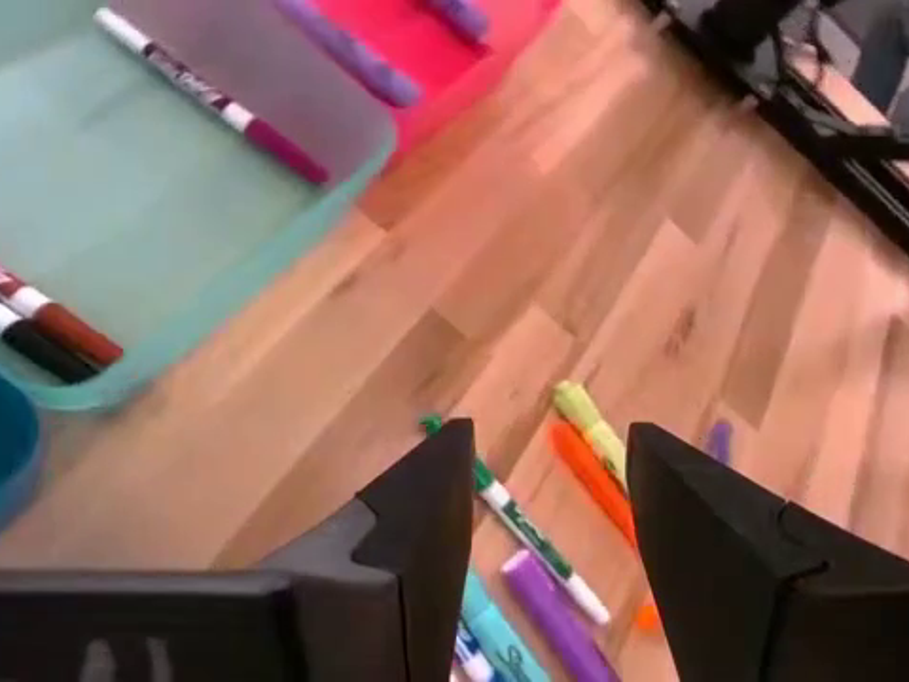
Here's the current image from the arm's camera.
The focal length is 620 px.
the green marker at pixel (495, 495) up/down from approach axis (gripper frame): 11.7 centimetres down
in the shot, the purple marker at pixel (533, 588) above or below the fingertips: below
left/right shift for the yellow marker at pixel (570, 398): 2.5 centimetres to the right
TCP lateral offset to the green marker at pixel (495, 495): 1.6 centimetres to the left
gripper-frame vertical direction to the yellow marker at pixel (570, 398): down
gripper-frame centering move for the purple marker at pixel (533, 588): 0.2 centimetres to the right; 14.9 centimetres down
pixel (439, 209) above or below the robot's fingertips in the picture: above
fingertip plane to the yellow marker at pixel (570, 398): 21.3 centimetres
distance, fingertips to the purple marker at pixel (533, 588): 20.1 centimetres
